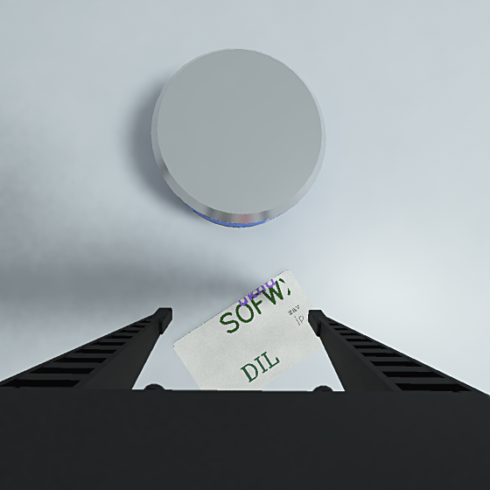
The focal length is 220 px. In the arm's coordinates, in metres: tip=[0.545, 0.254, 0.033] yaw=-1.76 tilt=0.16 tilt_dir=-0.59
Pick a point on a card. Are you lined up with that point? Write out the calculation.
Card: pixel (251, 339)
Spot straight below the gripper: (238, 303)
Offset right in the image ≈ 0.008 m
Offset up in the image ≈ -0.022 m
Image right, in the arm's axes = (cos(yaw), sin(yaw)) = (cos(-1.76), sin(-1.76)) = (-0.188, -0.982)
Image up, in the arm's axes = (-sin(yaw), cos(yaw)) = (0.982, -0.188)
Move = offset right · image right + offset up · image up = 0.008 · (-0.188, -0.982) + (-0.022) · (0.982, -0.188) = (-0.023, -0.004) m
Target = tip + move = (0.545, 0.254) + (-0.023, -0.004) = (0.522, 0.250) m
Distance to move = √((-0.023)² + (-0.004)²) = 0.023 m
Lined up (within 0.02 m)? 0.023 ≥ 0.02, so no
